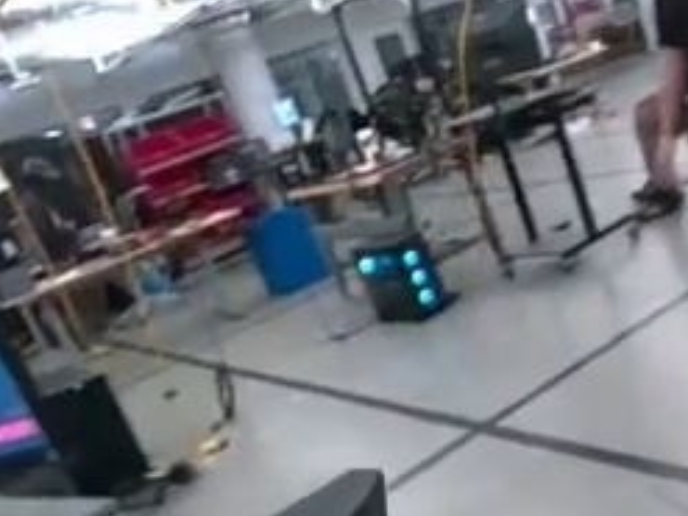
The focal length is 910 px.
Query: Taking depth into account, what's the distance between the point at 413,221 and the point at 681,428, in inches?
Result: 121.1in
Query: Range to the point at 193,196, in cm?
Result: 596.0cm
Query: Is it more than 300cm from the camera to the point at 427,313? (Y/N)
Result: Y
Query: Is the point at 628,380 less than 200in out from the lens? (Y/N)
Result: Y
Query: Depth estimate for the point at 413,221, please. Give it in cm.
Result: 576.9cm
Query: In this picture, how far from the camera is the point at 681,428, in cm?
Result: 287.6cm
